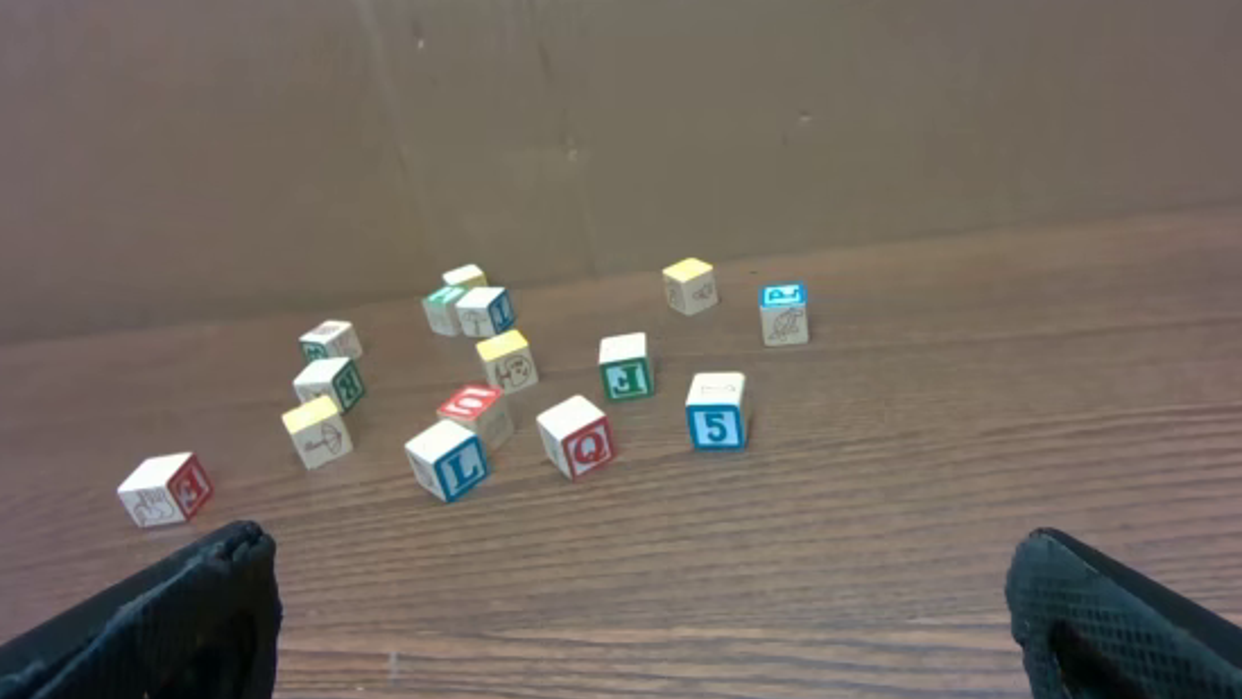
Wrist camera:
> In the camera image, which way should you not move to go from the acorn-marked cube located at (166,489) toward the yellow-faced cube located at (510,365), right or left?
left
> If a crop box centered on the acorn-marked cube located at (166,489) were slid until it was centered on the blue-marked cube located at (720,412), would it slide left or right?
right
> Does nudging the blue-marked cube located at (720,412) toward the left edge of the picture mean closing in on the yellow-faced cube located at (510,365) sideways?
yes
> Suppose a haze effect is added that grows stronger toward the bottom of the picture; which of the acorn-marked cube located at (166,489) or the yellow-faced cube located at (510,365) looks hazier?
the acorn-marked cube
